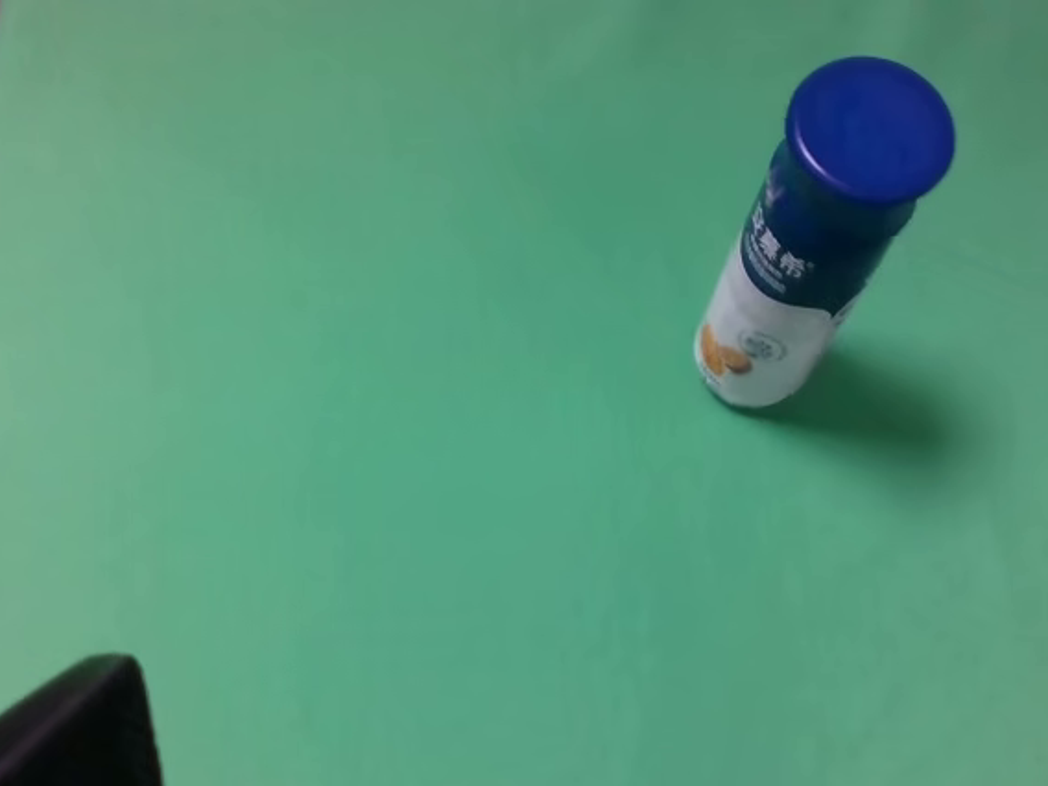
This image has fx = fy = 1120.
(1) Tell me how far into the scene the blue cap sits, measured from the camera.
[A] 22.2 centimeters
[B] 32.3 centimeters
Solution: B
(2) Width across the blue cap, please.
[A] 3.0 centimeters
[B] 1.1 centimeters
[C] 4.7 centimeters
[D] 1.8 centimeters
Solution: C
(3) How far is the blue cap at column 869, row 124 to the green cloth at column 347, row 434?
[A] 35.9 centimeters
[B] 24.1 centimeters
Solution: B
